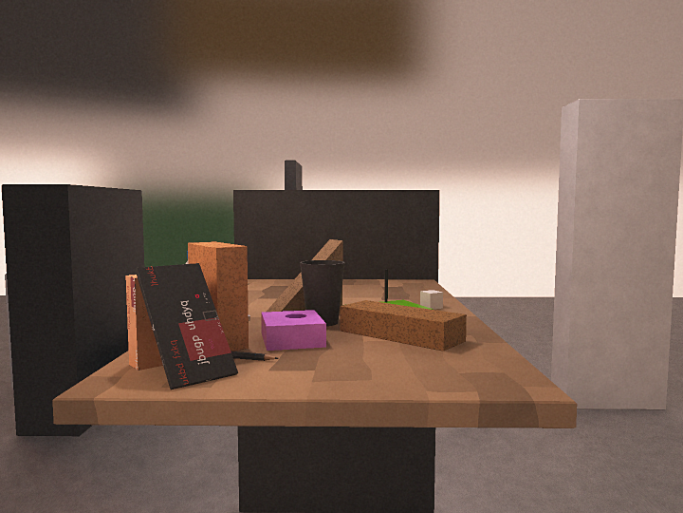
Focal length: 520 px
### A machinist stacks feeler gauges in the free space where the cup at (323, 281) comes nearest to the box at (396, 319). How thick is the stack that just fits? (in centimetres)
roughly 3.2 centimeters

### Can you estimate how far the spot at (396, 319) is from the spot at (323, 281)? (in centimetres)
roughly 15.8 centimeters

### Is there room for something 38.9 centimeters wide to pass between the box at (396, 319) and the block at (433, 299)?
nope

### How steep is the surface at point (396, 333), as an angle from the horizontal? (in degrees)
roughly 90 degrees

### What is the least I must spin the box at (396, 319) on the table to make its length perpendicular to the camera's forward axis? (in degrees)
roughly 40 degrees

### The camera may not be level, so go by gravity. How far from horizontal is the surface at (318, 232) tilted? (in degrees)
roughly 90 degrees

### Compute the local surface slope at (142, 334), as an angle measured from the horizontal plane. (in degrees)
roughly 90 degrees

